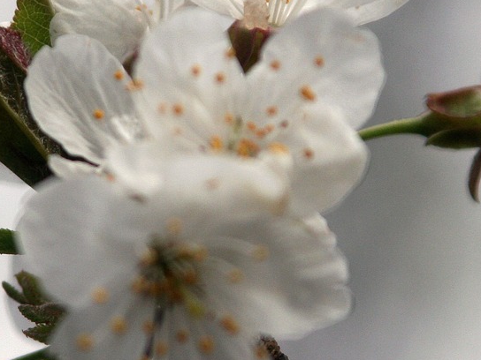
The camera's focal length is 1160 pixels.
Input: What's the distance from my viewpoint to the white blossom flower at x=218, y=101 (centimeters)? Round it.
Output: 9 centimeters
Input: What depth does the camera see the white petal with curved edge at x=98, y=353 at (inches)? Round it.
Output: 3 inches
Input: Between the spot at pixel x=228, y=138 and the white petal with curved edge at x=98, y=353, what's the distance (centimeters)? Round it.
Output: 2 centimeters
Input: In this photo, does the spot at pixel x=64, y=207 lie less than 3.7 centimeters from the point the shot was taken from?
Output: no
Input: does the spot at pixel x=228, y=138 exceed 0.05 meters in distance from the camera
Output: yes
